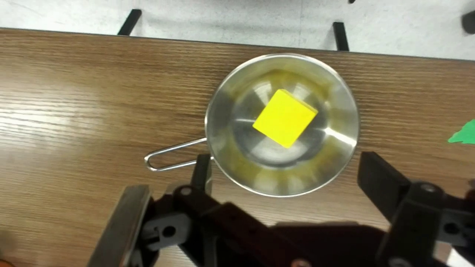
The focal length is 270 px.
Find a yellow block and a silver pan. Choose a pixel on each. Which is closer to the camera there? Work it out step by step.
Yellow block: at (284, 119), depth ≈ 23.9 cm
Silver pan: at (238, 162), depth ≈ 27.6 cm
Comparison: 23.9 < 27.6
Closer to the camera: yellow block
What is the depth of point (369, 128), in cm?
26.1
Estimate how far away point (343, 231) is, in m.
0.092
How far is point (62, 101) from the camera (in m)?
0.283
